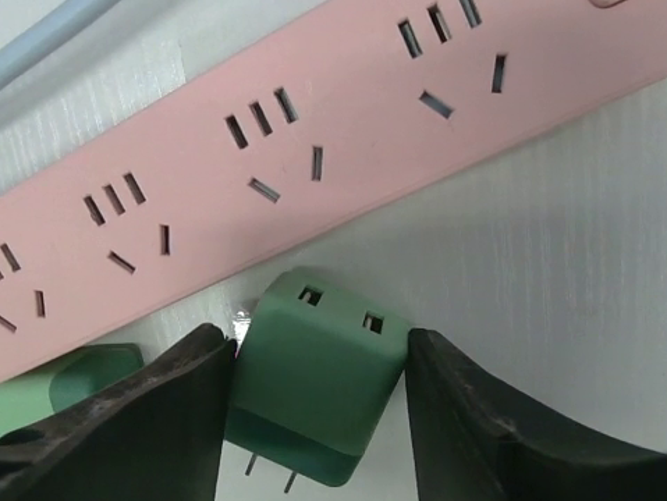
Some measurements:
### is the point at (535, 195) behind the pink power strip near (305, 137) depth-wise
yes

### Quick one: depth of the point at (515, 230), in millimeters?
approximately 146 mm

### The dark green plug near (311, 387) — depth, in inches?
approximately 5.2 in

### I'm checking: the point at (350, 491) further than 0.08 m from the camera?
yes

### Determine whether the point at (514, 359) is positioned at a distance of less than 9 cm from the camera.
no

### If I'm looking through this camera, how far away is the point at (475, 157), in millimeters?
approximately 117 mm

